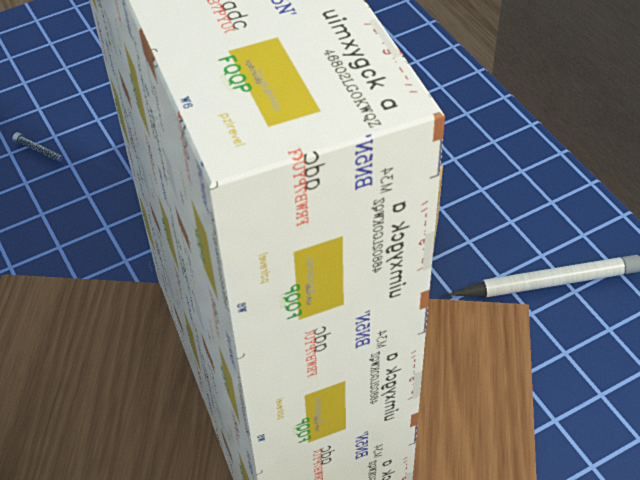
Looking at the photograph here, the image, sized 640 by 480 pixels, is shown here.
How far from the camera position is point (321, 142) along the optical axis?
23.1 cm

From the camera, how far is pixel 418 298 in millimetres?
289

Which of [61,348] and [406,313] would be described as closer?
[406,313]

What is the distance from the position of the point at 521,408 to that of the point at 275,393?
19.3 centimetres

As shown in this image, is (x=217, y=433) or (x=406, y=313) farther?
(x=217, y=433)

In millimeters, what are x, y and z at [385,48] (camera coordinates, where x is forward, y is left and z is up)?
(251, -16, 47)

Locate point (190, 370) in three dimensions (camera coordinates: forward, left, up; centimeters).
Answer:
(47.5, 6.0, -6.0)

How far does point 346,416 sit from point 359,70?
0.403 feet

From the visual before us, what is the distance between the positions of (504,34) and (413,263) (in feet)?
2.268

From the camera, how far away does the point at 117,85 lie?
0.376m

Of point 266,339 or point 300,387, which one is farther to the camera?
point 300,387

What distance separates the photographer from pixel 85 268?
1.697 feet

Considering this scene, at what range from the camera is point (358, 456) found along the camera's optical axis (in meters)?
0.347

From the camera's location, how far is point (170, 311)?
492 mm

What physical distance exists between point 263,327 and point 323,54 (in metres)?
0.073

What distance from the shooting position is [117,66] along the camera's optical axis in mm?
351

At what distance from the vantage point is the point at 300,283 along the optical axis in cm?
26.3
